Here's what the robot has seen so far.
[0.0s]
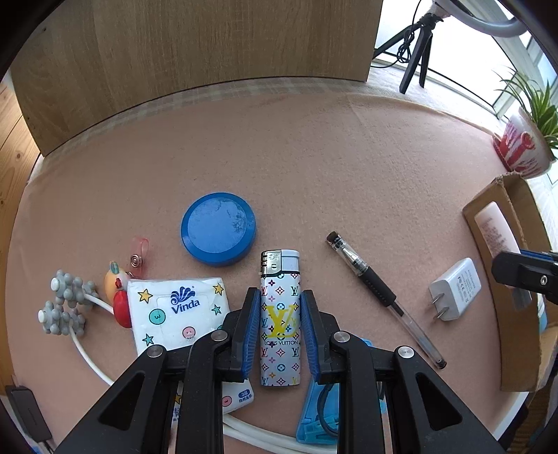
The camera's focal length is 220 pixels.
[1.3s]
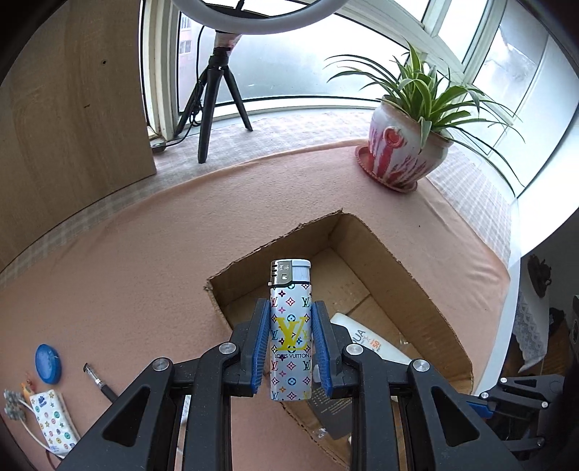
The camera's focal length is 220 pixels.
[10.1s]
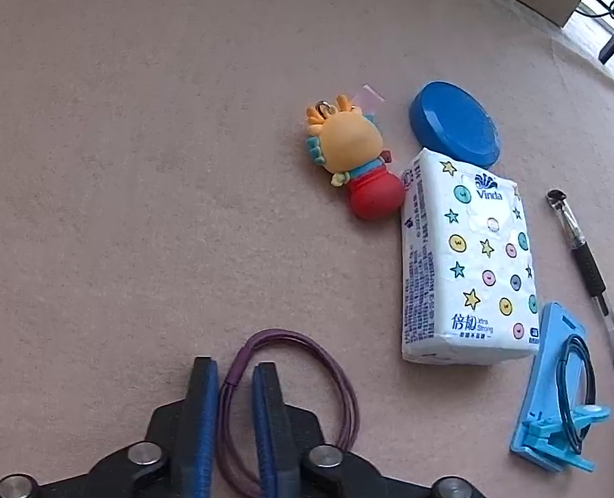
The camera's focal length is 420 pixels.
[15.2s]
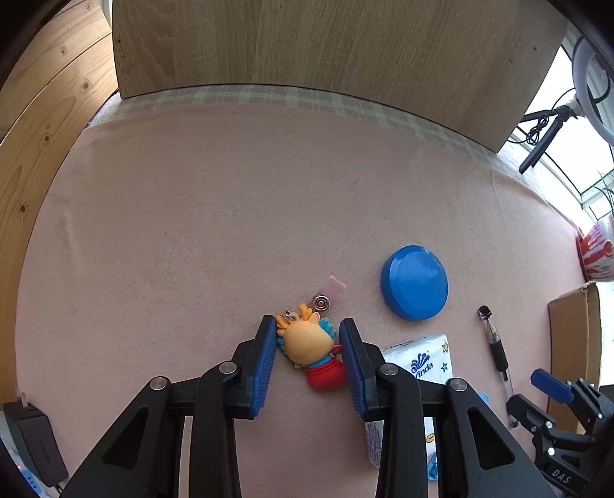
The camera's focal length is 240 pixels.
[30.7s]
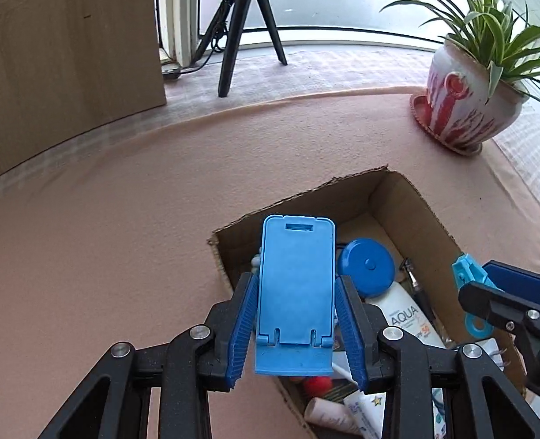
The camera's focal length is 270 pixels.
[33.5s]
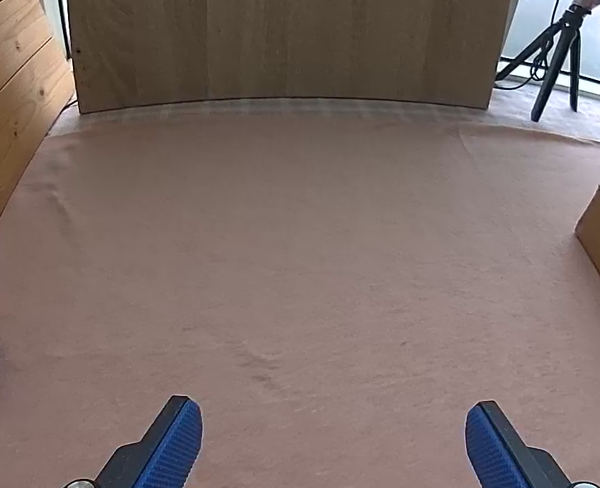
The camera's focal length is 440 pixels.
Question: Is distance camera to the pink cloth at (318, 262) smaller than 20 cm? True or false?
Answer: false

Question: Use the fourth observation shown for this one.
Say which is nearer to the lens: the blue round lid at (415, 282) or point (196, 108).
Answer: the blue round lid at (415, 282)

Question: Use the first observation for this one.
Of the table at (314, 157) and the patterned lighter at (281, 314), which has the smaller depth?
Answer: the patterned lighter

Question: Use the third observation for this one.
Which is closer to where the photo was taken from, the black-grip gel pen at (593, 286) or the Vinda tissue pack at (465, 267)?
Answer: the Vinda tissue pack

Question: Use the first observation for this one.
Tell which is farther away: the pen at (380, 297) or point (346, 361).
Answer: the pen at (380, 297)

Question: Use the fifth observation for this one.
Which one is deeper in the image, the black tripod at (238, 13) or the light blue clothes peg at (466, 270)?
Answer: the black tripod

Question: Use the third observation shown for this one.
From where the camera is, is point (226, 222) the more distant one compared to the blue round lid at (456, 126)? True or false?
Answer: false

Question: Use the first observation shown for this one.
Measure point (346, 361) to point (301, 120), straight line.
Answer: roughly 21.1 cm

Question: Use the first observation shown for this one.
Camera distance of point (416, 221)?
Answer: roughly 16.5 cm

